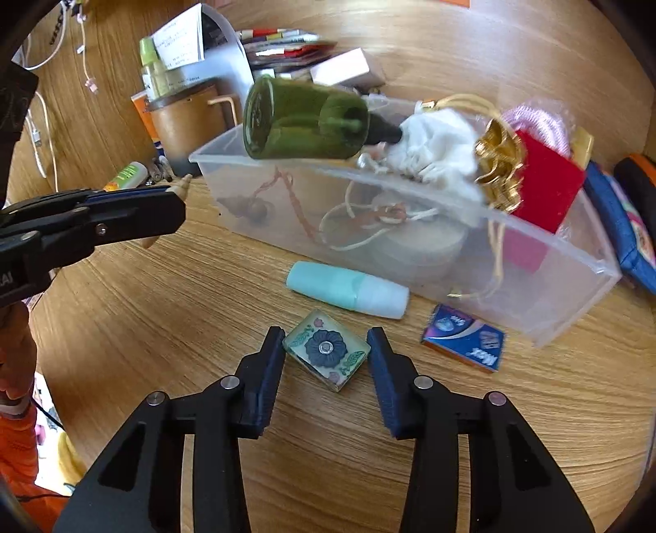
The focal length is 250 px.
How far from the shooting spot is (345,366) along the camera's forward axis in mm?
107

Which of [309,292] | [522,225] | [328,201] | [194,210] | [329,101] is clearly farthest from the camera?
[194,210]

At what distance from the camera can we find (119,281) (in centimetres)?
17.7

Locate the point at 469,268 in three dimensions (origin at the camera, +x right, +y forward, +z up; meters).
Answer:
(0.071, 0.110, 0.002)

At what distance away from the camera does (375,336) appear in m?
0.11

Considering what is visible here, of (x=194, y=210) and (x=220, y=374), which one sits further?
(x=194, y=210)

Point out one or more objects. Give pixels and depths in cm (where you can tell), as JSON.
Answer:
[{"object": "small floral glass tile", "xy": [326, 351]}, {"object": "green bottle", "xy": [304, 123], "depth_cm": 9.7}, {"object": "mint tube", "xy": [349, 287], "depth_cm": 14.1}, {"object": "box", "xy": [410, 191], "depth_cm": 9.3}]

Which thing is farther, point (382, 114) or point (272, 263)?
point (382, 114)

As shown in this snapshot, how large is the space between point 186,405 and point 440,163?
0.511ft

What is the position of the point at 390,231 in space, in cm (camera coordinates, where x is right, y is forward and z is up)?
(3.2, 12.0, 2.0)

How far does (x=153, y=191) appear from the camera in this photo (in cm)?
9.9

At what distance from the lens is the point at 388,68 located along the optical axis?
0.25 meters

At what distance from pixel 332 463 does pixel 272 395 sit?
5.1 cm

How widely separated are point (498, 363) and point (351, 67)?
307 mm

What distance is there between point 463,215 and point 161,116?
305 mm

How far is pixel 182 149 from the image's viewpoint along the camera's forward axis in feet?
0.78

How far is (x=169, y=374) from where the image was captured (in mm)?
125

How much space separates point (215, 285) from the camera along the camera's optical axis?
0.17 m
